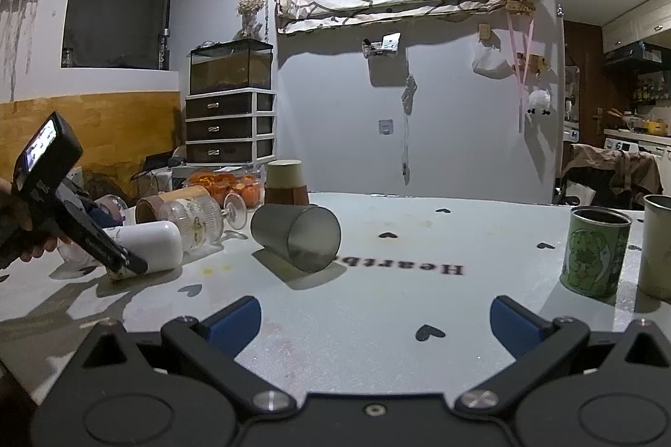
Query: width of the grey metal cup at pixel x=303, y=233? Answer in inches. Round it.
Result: Roughly 3 in.
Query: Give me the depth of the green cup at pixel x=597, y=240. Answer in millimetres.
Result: Close to 310 mm.
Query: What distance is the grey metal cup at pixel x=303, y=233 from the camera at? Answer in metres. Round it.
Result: 0.39 m, roughly.
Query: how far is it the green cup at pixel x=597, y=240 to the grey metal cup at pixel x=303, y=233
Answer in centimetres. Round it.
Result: That's roughly 31 cm.
